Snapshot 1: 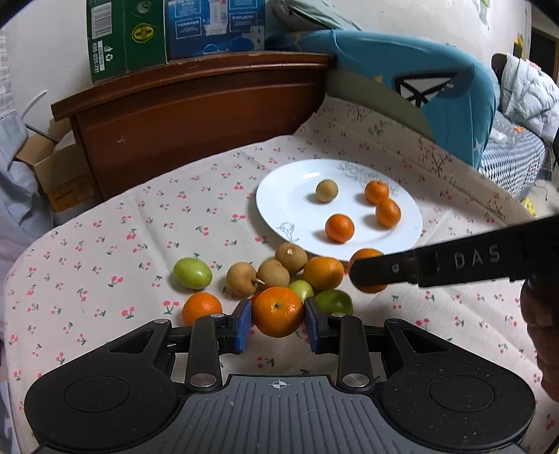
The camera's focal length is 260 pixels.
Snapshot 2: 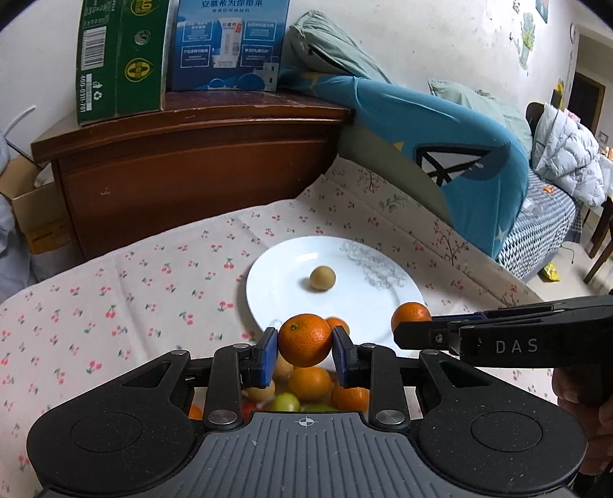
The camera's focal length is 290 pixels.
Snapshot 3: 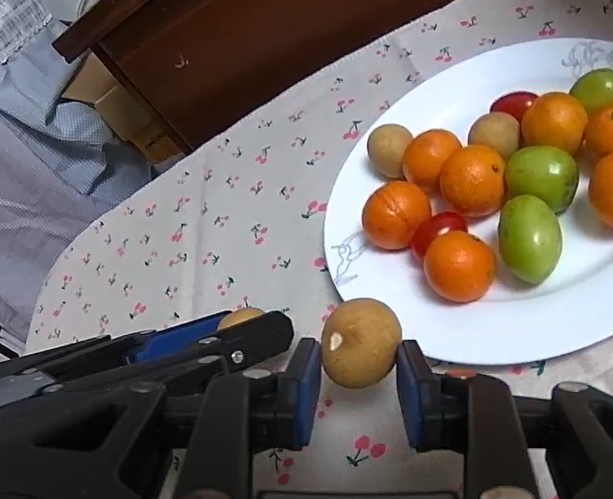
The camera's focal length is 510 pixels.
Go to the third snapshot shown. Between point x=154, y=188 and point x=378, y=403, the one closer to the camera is point x=378, y=403.
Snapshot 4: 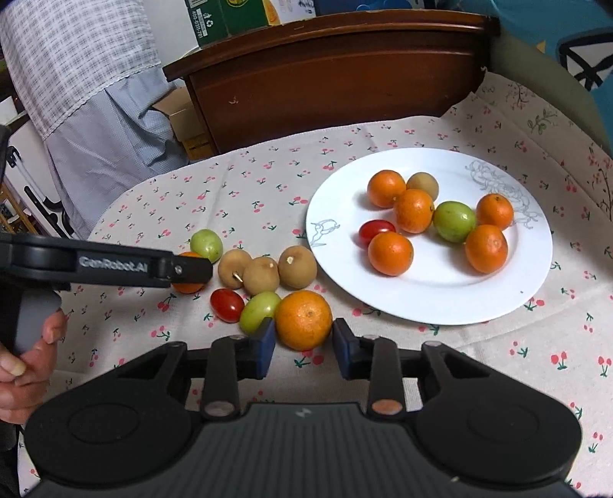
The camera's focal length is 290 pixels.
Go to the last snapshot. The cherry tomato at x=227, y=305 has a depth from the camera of 7.4 inches.
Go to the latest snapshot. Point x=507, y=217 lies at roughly 6.7 inches from the camera.
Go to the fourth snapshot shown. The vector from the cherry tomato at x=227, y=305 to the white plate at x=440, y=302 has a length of 5.4 inches.
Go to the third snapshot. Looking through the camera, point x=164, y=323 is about 13.1 inches away.
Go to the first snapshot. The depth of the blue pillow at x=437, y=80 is 10.4 inches.
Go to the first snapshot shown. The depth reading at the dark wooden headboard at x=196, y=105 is 14.3 inches.
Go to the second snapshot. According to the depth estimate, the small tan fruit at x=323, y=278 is 12.4 inches from the camera.
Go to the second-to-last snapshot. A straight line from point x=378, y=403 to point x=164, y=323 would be 6.9 inches long.
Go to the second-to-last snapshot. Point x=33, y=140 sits 24.2 inches from the camera.
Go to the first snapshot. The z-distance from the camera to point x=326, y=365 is 6.9 inches.
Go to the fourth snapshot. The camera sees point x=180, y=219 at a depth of 11.9 inches.
